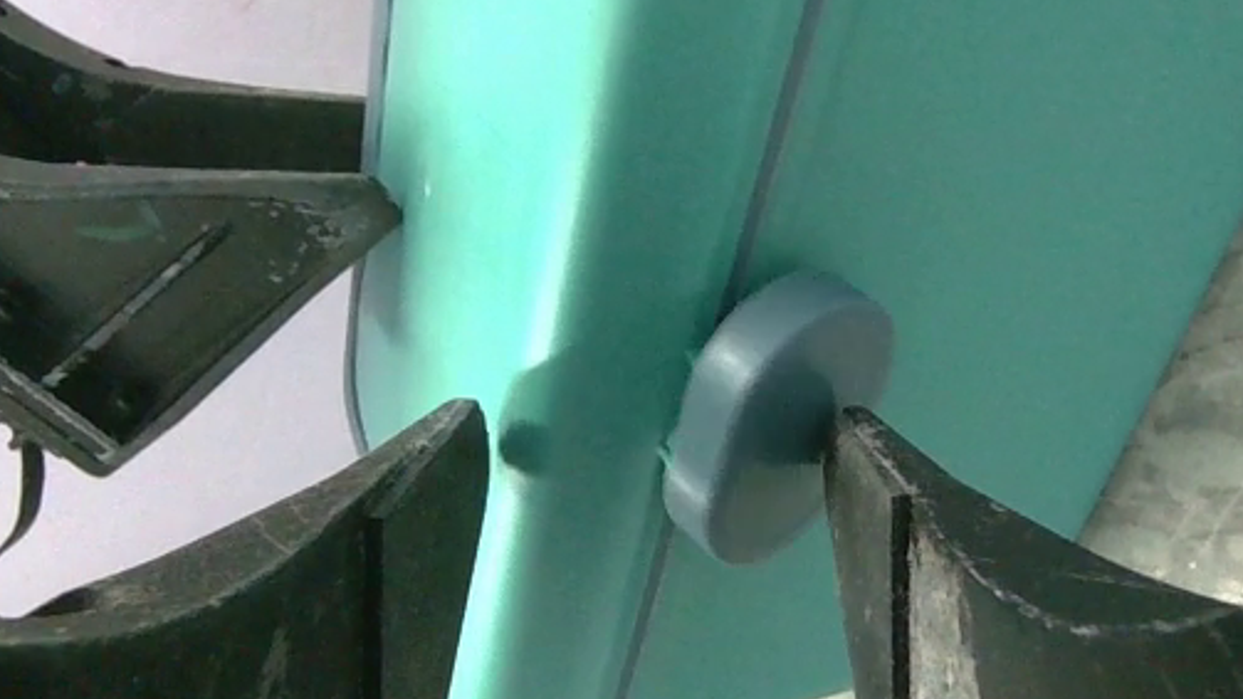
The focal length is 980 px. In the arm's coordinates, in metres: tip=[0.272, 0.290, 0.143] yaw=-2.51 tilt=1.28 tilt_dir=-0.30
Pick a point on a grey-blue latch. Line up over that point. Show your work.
Grey-blue latch: at (804, 349)
Spot straight below the gripper: (673, 413)
Error right in the picture ≈ 0.019 m
Error up in the picture ≈ 0.011 m
Picture right, in the arm's axes = (cos(yaw), sin(yaw)) = (cos(-2.51), sin(-2.51)) = (-0.807, -0.590)
Picture up, in the arm's axes = (-sin(yaw), cos(yaw)) = (0.590, -0.807)
Move = error right · picture right + error up · picture up = 0.019 · (-0.807, -0.590) + 0.011 · (0.590, -0.807) = (-0.009, -0.020) m
Goal = tip + move = (0.272, 0.290) + (-0.009, -0.020) = (0.263, 0.270) m
Distance to move = √((-0.009)² + (-0.020)²) = 0.022 m
Lined up before moving (within 0.02 m)? 0.022 ≥ 0.02, so no
